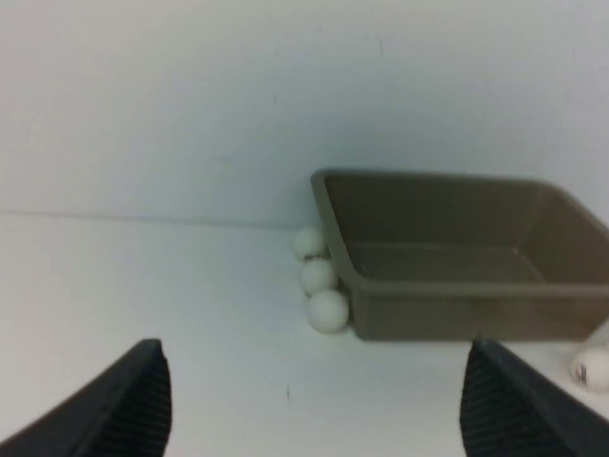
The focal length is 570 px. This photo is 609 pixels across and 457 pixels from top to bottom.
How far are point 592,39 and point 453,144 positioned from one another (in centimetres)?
17.3

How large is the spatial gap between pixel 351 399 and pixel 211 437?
0.119 m

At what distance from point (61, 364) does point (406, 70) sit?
0.430m

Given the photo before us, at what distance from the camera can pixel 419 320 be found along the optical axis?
506 mm

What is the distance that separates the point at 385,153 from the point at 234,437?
1.179ft

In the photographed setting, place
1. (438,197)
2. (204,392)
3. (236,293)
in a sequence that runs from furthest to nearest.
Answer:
(438,197) → (236,293) → (204,392)

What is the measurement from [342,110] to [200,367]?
12.08 inches

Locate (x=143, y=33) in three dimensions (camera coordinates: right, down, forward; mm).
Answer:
(-154, -185, 551)

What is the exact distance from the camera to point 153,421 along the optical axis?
0.104m

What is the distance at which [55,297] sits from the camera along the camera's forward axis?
0.527 meters

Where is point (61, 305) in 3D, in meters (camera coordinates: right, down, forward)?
(-0.219, 0.070, 0.520)

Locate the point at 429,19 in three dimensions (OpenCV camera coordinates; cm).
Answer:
(12.4, -20.8, 57.5)

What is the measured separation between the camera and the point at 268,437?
0.428 m

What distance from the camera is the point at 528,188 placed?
26.36 inches

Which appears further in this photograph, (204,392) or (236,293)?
(236,293)

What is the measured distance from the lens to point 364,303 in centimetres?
48.5

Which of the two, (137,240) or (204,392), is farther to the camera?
(137,240)

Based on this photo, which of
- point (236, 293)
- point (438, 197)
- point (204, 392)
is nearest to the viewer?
point (204, 392)

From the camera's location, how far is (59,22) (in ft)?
1.763

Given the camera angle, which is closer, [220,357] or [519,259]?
[220,357]

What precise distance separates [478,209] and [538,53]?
0.179 m

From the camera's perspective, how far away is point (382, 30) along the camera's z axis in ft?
1.884

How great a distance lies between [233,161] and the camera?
63.3 centimetres
